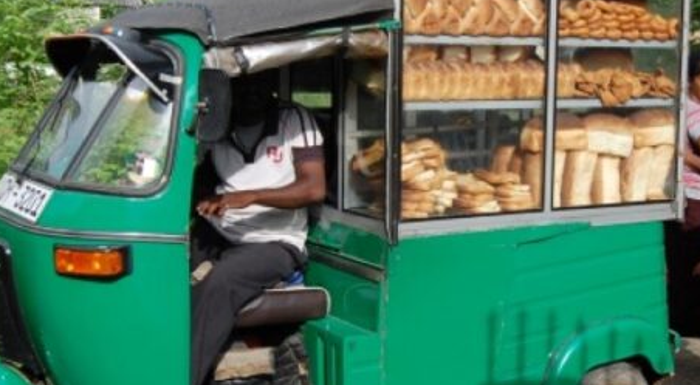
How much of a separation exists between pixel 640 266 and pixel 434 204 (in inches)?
42.9

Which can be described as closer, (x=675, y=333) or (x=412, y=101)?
(x=412, y=101)

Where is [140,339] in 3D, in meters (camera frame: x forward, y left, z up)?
(4.08, 0.73, -0.51)

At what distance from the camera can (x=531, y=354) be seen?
4693 millimetres

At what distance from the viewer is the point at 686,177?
5756 mm

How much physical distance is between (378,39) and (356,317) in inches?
44.0

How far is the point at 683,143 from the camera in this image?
16.2ft

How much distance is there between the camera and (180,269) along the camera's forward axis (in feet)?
13.5

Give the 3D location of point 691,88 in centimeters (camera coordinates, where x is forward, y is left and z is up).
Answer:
(562, -172, 52)

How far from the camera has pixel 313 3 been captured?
4.12 metres

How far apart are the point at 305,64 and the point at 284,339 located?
4.09 ft

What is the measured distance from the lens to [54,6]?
1175 cm

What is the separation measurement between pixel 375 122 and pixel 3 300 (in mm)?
1572

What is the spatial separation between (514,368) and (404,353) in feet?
1.75

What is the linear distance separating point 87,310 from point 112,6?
8.01 m

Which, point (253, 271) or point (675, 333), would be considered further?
point (675, 333)

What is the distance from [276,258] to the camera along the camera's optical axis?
4.52m

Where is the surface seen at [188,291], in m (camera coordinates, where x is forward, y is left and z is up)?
(4.15, 0.58, -0.35)

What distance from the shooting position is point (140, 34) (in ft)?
13.8

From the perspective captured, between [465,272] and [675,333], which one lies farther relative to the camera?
[675,333]

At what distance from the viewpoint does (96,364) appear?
4.10 metres
